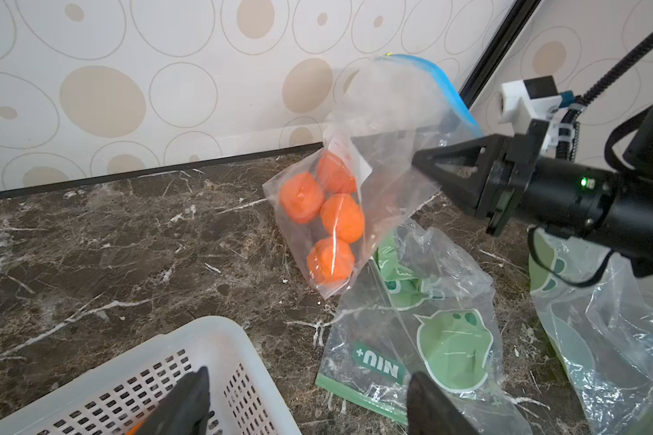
Straight-line distance, gripper fingertips to the bag at (415, 311) in centimetres? Answer in JSON.
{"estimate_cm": 39.2}

